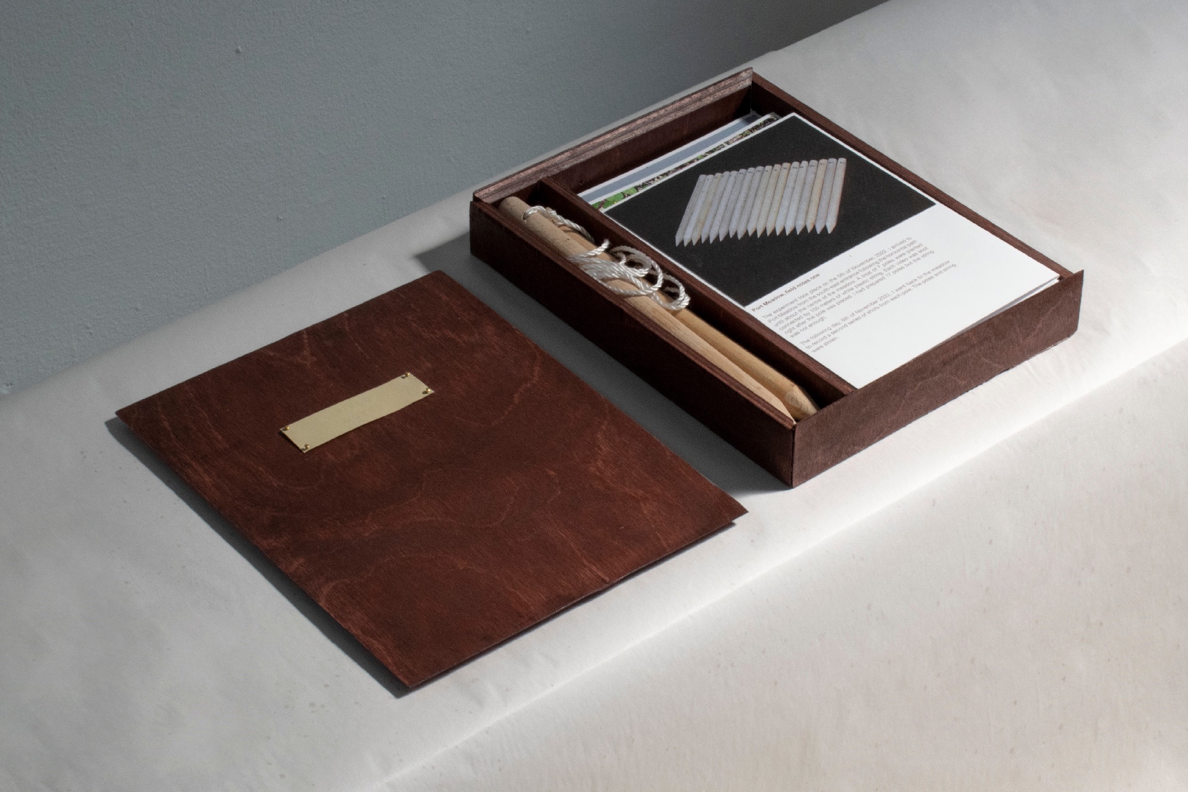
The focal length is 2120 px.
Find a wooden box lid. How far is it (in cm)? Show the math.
Location: (431, 476)
Edge pixels: (122, 410), (726, 524)
Apparent size = sqrt((726 - 122)^2 + (524 - 410)^2) = 615 px
Physical size: about 29.5 cm
Depth = focal length * physical size / apparent size = 2120 * 29.5 / 615 = 101.7 cm
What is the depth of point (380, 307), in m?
1.12
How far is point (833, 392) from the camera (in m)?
1.02
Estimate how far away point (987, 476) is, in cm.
105.4
